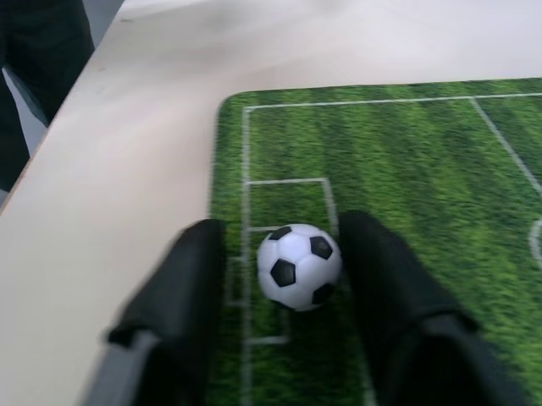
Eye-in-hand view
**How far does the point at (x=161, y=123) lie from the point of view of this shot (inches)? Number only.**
5.9

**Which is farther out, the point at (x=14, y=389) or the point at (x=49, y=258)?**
point at (x=49, y=258)

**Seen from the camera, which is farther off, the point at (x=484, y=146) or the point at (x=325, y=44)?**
point at (x=325, y=44)

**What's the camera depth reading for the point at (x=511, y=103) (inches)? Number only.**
5.7

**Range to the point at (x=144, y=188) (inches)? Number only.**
5.0

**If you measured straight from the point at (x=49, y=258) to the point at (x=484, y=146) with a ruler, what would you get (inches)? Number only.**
6.4

